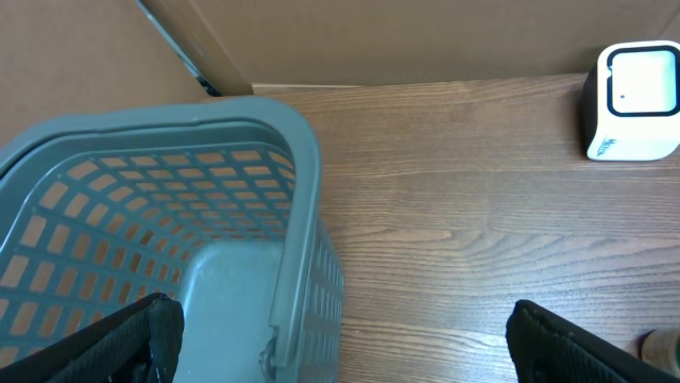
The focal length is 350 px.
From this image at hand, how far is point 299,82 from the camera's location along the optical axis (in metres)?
0.685

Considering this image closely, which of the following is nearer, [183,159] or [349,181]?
[183,159]

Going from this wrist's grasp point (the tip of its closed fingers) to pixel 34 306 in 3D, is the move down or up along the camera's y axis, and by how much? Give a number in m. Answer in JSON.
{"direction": "down", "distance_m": 0.070}

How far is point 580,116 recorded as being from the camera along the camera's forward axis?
1.579 feet

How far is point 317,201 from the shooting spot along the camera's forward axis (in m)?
0.208

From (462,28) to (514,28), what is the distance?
70 millimetres

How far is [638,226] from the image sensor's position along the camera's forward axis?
40.7 cm

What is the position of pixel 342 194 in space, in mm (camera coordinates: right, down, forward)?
(3, 2, 521)

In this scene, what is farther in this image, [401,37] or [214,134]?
[401,37]

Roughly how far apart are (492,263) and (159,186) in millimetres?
397

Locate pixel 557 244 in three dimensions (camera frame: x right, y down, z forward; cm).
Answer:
(26.5, 6.3, 42.0)

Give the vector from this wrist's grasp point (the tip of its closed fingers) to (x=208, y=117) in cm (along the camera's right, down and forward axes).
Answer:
(-9.8, -9.0, 16.2)

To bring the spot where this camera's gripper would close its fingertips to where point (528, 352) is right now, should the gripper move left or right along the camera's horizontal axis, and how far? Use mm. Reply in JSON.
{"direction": "right", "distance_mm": 48}

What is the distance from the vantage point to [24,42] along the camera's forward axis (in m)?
0.429

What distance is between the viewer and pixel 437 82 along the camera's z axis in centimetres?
56.5

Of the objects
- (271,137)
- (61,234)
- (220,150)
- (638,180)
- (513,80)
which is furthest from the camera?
(513,80)

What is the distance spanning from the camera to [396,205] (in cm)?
49.2

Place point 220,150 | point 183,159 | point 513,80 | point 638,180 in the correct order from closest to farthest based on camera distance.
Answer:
point 220,150, point 183,159, point 638,180, point 513,80

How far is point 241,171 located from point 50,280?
0.694 ft

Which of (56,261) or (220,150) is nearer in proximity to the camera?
(220,150)

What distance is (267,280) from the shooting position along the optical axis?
471 millimetres

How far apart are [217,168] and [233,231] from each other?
170mm

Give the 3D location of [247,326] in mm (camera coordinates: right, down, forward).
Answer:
(-124, 176, 454)

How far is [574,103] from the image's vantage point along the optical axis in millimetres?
491

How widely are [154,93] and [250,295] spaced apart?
0.424 meters

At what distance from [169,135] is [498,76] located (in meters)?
0.510

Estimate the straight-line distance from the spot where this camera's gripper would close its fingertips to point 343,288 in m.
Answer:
0.369
